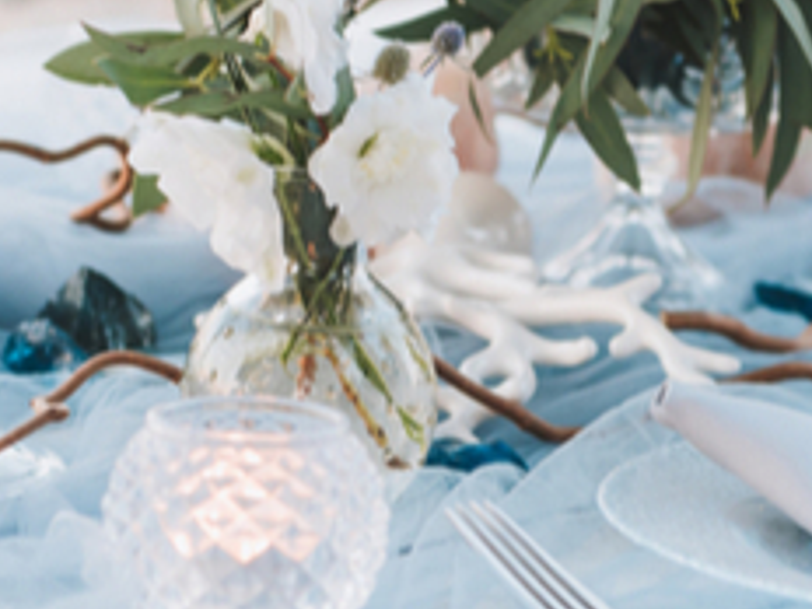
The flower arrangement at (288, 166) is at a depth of 1.34 meters.
